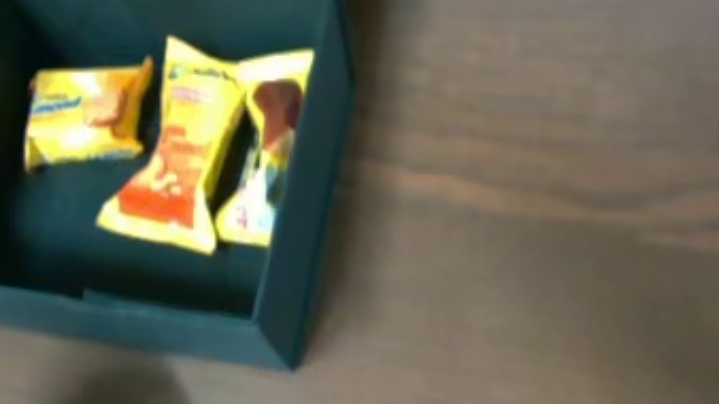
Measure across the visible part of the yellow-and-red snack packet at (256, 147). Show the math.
Physical span ≈ 10.5 cm
Edges: (236, 241), (277, 54)
Span in the image = √((277 - 236)² + (241 - 54)²) = 191 px
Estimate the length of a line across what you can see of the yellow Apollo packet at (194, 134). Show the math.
Physical span ≈ 10.7 cm
Edges: (153, 239), (224, 61)
Span in the image = √((224 - 153)² + (239 - 61)²) = 192 px
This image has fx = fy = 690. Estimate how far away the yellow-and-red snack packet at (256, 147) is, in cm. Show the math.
Depth = focal length × physical span / span in the image = 690 × 10.5 / 191 = 37.9 cm
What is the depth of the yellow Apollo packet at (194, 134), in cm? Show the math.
Depth = focal length × physical span / span in the image = 690 × 10.7 / 192 = 38.5 cm
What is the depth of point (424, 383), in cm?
34.0
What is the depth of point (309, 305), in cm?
35.6
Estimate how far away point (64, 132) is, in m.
0.384
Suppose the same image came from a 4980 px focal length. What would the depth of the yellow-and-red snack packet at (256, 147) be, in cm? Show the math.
Depth = focal length × physical span / span in the image = 4980 × 10.5 / 191 = 273.8 cm
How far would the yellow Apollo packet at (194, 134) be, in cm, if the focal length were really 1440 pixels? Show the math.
Depth = focal length × physical span / span in the image = 1440 × 10.7 / 192 = 80.2 cm
